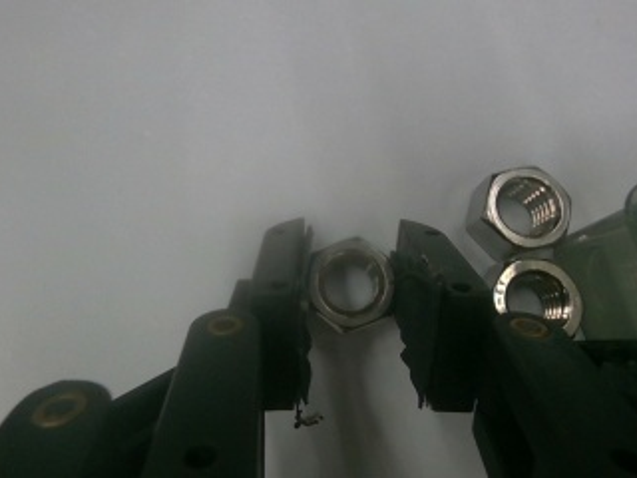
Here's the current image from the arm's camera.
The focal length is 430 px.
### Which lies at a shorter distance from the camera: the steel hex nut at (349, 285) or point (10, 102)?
the steel hex nut at (349, 285)

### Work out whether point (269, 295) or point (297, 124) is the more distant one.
point (297, 124)

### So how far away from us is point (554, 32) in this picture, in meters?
approx. 0.131 m

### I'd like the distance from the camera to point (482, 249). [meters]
approx. 0.115 m

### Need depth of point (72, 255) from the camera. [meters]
approx. 0.115 m

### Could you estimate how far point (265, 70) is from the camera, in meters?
approx. 0.128 m

